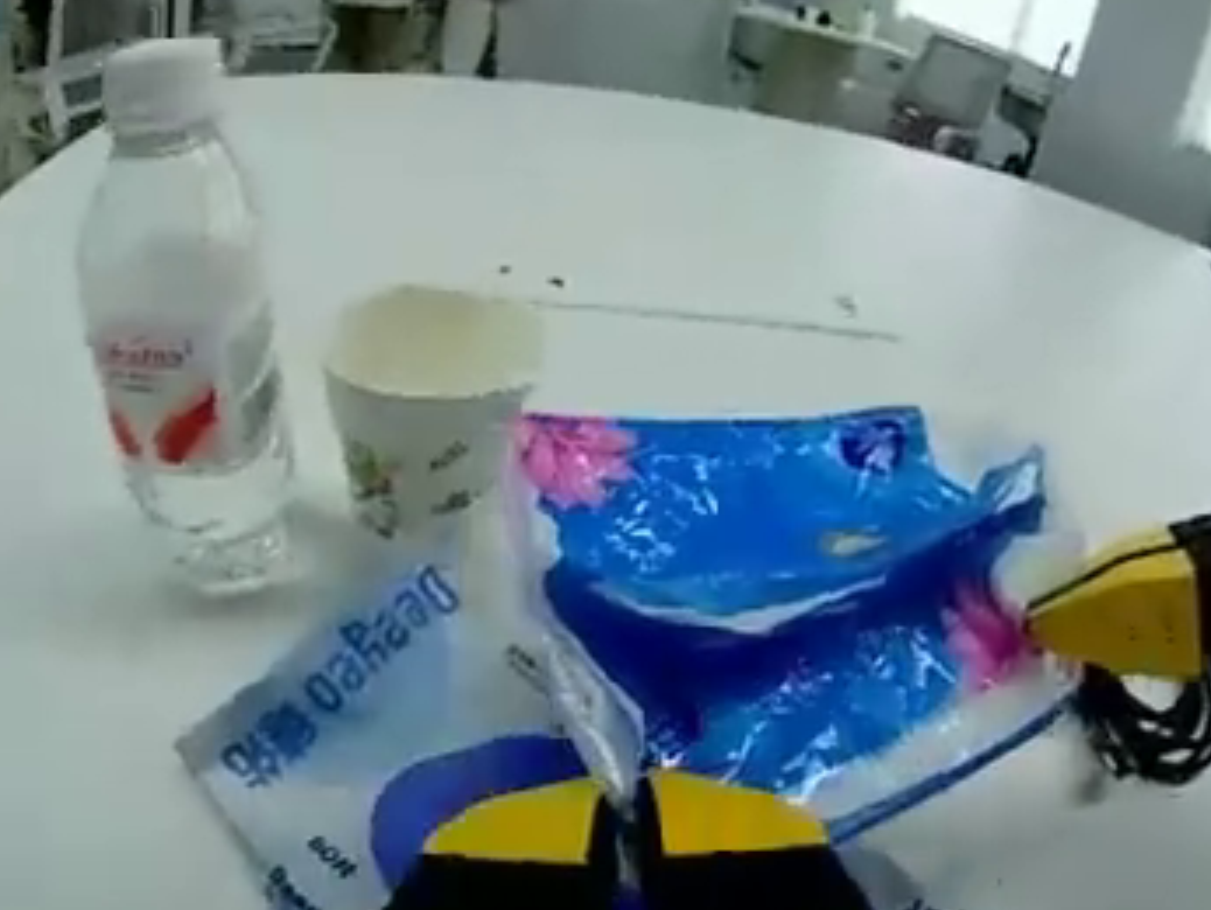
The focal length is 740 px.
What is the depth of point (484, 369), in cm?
22.1
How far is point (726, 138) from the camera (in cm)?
79.4
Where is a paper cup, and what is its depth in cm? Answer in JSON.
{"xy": [432, 369], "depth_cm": 21.8}
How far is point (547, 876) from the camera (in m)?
0.076
